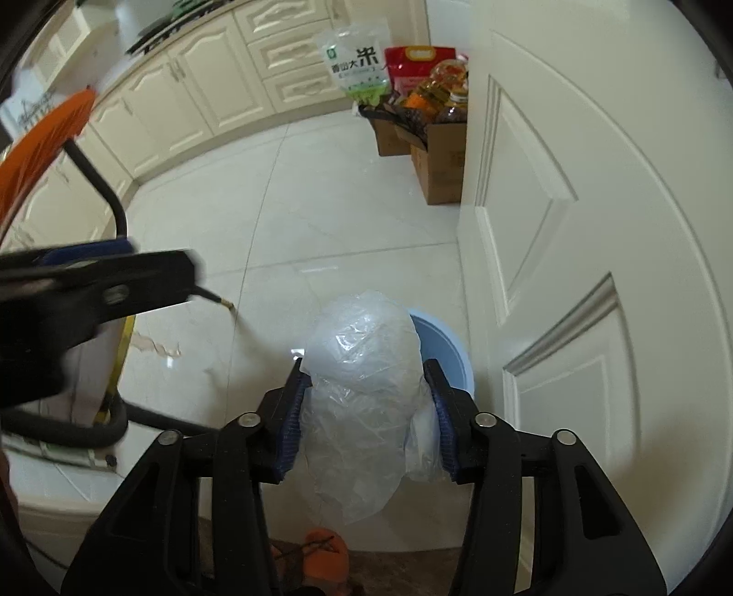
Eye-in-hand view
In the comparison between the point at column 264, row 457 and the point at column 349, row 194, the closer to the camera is the point at column 264, row 457.
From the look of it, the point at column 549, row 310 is 24 cm from the camera.
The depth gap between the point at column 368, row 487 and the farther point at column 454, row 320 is 62 cm.
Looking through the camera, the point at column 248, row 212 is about 101 cm away.
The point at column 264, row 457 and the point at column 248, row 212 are 109 cm apart.
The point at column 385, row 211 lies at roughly 89 cm from the camera.
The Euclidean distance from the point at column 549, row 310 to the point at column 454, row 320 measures 47 cm.
